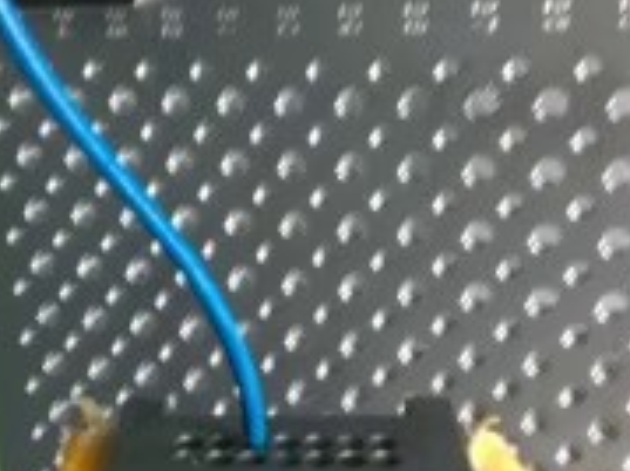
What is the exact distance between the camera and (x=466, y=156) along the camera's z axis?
323 mm

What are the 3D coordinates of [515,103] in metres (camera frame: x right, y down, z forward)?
(0.058, -0.038, 0.314)

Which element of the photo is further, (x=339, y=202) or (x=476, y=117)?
(x=339, y=202)

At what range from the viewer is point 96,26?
0.353 metres

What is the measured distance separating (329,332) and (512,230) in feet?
0.231

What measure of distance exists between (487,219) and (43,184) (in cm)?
15.8

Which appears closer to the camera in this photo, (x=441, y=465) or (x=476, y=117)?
(x=441, y=465)

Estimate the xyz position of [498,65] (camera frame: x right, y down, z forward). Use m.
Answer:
(0.052, -0.049, 0.313)

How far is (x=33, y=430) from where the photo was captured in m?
0.408

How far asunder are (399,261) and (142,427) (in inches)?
8.74

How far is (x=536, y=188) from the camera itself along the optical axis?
318mm

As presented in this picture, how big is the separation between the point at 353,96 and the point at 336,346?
0.083 metres

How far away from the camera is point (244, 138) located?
0.346 meters

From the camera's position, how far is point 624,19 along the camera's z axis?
299 mm

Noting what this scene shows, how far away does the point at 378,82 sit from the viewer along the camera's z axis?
1.070 ft

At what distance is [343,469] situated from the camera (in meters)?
0.112

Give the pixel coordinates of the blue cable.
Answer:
(100, 156)

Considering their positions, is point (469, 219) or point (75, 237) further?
point (75, 237)
